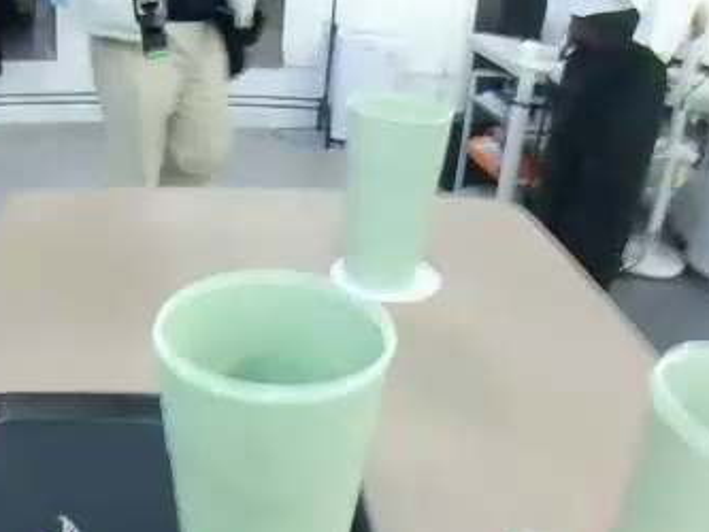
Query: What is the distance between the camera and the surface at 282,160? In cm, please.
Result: That's 364.4 cm.
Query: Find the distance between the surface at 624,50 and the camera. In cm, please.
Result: 198.5 cm, roughly.
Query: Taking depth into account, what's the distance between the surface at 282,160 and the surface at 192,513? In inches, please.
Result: 135.1 in
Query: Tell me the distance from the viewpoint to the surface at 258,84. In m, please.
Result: Close to 3.961 m.
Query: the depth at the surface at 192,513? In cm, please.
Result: Estimated at 27.7 cm.
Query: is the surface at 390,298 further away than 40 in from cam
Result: No.
